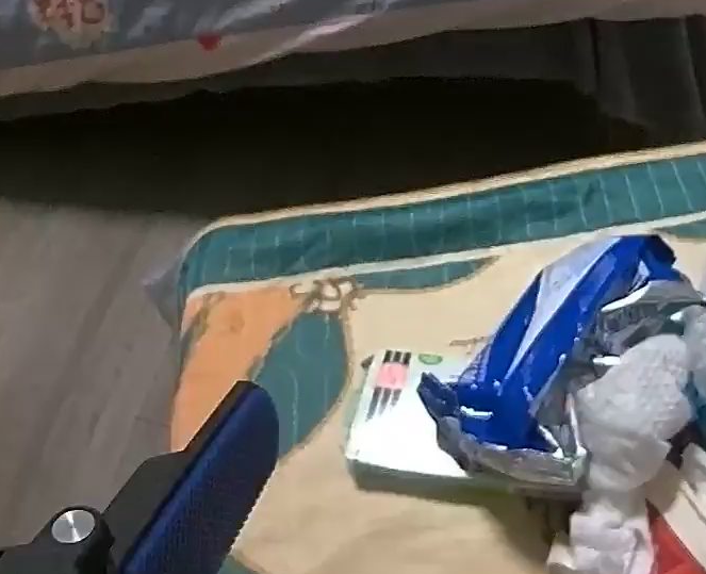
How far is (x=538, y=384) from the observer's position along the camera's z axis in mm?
266

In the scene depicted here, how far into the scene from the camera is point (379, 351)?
38.4cm

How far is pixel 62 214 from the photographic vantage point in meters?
0.94

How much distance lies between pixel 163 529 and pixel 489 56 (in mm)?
629

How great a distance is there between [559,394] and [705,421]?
2.97 inches

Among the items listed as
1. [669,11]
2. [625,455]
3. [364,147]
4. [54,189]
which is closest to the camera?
[625,455]

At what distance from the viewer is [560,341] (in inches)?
10.93

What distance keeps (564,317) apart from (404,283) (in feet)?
0.47

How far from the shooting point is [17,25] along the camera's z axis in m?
0.78

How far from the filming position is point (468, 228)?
16.45 inches

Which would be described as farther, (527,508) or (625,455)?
(527,508)

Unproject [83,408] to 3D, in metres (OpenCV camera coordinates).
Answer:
(-0.317, 0.143, 0.705)

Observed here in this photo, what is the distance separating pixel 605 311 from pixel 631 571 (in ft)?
0.40

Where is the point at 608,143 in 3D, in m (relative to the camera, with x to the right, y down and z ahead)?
(0.305, -0.173, 0.734)

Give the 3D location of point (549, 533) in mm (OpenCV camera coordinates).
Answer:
(88, 121, 292)

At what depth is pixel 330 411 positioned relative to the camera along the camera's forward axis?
0.37 metres

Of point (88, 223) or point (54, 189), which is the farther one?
point (54, 189)

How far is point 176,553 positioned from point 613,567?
20.7 cm

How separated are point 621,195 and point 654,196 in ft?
0.07

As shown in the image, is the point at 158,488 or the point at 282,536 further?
the point at 282,536

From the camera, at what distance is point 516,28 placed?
1.915 ft

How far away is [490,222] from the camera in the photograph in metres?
0.42

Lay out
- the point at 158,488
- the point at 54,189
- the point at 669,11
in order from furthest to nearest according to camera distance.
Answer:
the point at 54,189 → the point at 669,11 → the point at 158,488
